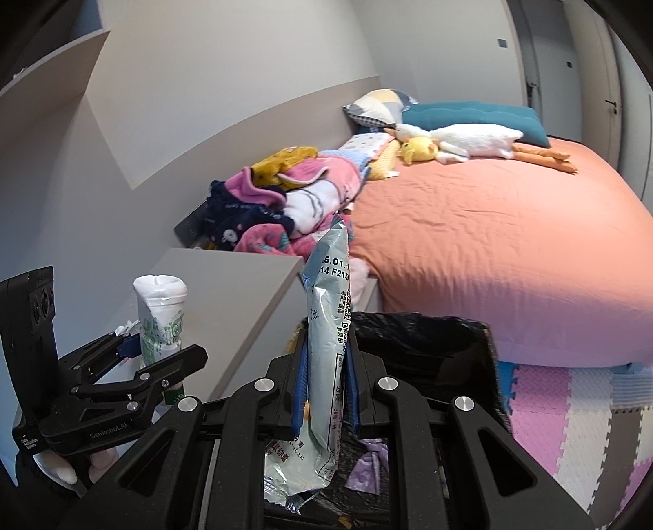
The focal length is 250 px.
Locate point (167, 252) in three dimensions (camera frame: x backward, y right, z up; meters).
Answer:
(-0.639, -0.476, 0.067)

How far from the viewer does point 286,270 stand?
39.7 centimetres

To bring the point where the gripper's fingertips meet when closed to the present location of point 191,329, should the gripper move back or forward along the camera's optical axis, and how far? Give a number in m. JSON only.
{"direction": "forward", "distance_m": 0.237}

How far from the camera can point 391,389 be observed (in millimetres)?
72

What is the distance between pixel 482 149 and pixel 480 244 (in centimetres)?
74.6

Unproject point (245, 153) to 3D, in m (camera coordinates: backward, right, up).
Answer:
(-0.847, -0.315, 0.464)

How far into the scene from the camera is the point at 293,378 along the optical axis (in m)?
0.082

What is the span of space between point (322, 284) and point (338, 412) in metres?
0.056

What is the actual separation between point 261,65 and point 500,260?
1219 millimetres

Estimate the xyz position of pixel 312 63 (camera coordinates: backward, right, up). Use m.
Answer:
(-1.081, -0.088, 1.241)

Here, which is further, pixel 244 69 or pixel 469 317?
pixel 244 69

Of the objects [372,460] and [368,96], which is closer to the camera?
[372,460]

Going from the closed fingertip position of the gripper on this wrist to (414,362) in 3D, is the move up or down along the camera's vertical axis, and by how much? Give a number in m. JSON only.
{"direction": "down", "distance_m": 0.122}

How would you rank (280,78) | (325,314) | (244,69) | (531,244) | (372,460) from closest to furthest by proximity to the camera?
(325,314) < (372,460) < (531,244) < (244,69) < (280,78)

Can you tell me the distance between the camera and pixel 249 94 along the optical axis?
2.604ft

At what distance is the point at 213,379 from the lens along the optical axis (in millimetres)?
284

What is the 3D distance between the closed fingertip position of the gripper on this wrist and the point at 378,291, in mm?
682

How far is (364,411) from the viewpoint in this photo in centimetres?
6.7

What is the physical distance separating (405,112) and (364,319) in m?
1.688

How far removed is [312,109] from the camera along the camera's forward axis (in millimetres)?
1165

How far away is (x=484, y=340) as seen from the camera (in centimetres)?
29.2

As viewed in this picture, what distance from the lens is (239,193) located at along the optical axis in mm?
641

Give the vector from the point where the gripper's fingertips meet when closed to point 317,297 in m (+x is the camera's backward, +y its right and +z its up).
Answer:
(0.021, -0.005, 0.027)

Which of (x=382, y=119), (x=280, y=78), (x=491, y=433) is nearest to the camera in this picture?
(x=491, y=433)

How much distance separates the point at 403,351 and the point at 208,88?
0.991 metres

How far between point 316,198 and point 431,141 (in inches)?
32.60
